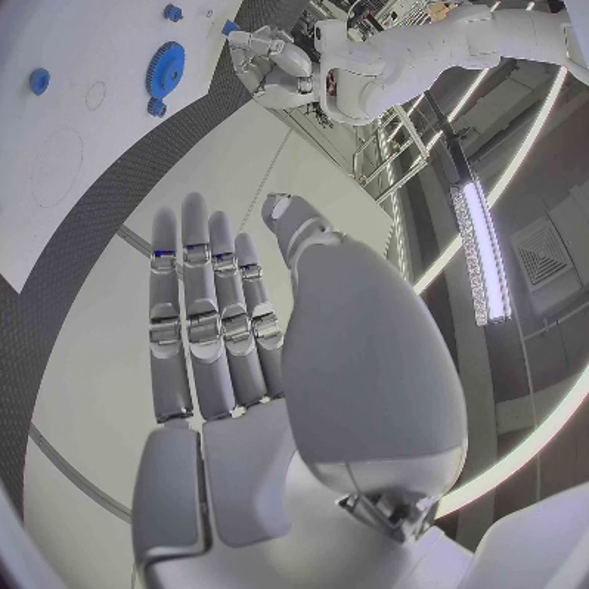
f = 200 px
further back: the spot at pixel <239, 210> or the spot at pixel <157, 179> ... the spot at pixel <239, 210>
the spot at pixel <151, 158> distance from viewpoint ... 25.7 cm
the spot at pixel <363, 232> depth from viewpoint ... 119.3 cm
